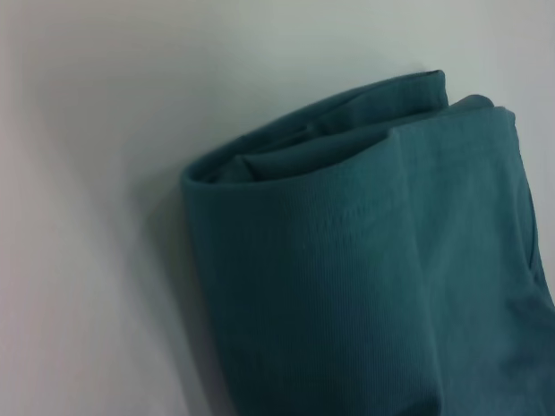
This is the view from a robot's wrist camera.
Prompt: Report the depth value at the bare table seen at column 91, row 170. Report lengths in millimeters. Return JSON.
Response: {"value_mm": 158}

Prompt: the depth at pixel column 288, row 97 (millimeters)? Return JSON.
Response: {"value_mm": 237}

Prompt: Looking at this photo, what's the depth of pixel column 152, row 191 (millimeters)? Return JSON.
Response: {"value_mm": 174}

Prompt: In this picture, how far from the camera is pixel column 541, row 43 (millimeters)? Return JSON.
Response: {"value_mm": 623}

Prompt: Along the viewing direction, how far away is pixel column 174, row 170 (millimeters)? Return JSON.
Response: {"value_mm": 182}

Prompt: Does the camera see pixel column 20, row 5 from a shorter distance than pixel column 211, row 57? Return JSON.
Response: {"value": true}

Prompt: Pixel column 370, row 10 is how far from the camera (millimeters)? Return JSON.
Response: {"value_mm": 309}

